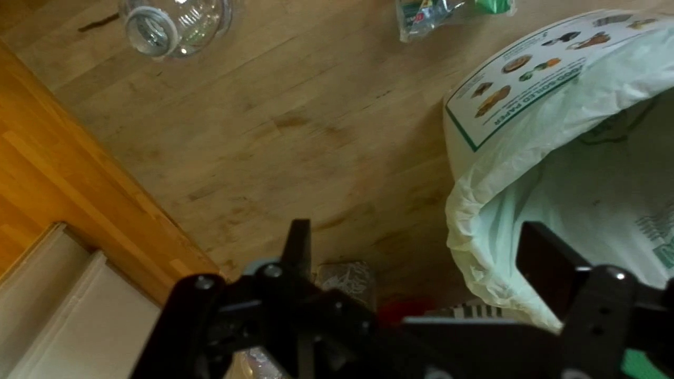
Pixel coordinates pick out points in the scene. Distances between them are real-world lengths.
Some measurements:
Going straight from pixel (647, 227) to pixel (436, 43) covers 26.5 centimeters.
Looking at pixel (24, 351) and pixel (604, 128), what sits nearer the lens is pixel (604, 128).
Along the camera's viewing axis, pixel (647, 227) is 33.6 centimeters out.
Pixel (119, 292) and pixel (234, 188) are 153.8 centimeters apart.
